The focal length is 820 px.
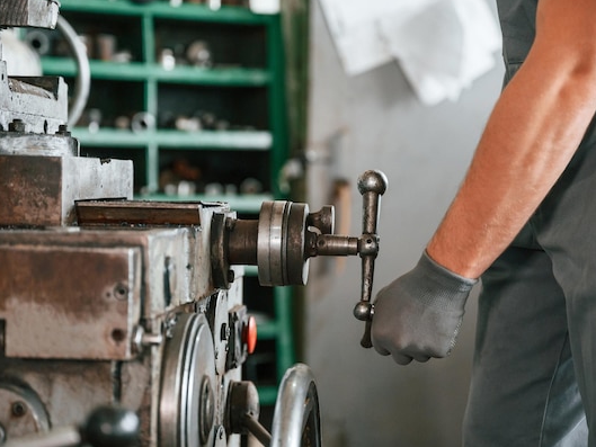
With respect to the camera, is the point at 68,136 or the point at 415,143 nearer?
the point at 68,136

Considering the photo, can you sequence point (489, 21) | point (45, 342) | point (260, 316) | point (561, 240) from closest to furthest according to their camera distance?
point (45, 342) → point (561, 240) → point (489, 21) → point (260, 316)

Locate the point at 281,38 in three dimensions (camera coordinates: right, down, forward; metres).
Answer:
(-0.07, -0.75, 3.35)

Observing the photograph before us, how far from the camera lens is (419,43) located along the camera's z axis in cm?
288

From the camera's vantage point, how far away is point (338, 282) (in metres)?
2.90

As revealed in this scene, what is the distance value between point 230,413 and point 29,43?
7.12 feet

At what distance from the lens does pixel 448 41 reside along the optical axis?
2861 millimetres

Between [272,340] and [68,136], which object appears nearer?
[68,136]

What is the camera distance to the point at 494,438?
1.41 metres

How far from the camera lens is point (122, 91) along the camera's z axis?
11.7 ft

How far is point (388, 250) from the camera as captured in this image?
291 cm

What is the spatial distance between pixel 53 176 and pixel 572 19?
68cm

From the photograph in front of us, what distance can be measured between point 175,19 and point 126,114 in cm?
45

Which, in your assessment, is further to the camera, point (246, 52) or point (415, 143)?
point (246, 52)

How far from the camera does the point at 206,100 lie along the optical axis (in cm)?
373

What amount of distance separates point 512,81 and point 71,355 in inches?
25.6

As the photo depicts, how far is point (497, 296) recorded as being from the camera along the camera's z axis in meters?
1.40

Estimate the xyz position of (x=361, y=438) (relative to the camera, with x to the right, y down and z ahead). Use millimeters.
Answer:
(223, 760, 2911)

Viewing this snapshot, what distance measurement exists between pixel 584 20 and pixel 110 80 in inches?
109

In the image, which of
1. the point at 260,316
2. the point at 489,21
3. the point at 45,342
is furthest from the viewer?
the point at 260,316

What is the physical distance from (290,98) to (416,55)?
61 cm

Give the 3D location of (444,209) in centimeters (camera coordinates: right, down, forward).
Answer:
(52, -5, 292)

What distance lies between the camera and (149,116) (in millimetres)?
3222
